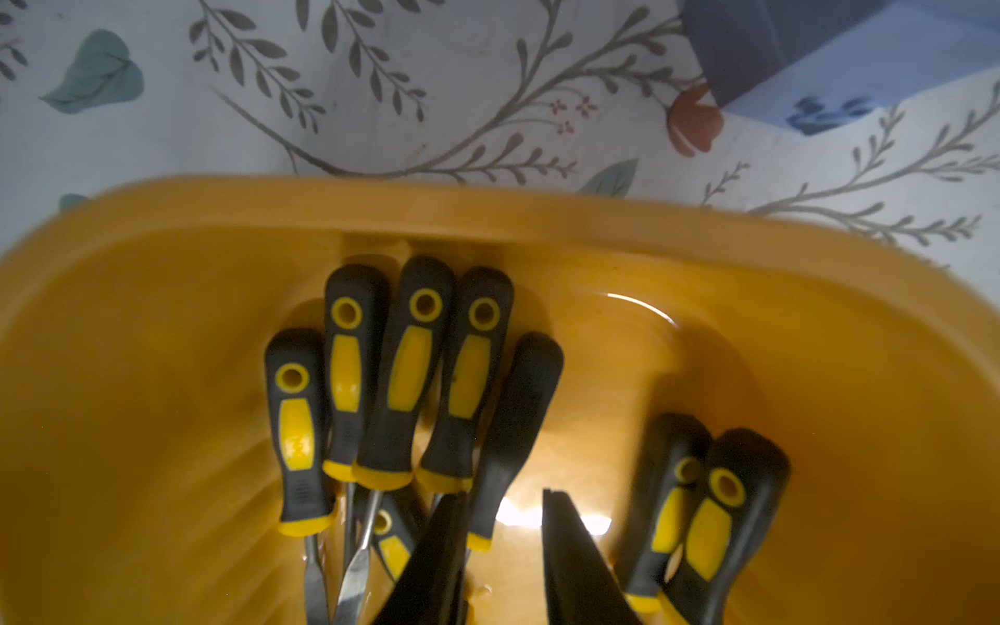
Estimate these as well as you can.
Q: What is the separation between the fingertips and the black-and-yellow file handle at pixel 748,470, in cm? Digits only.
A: 6.4
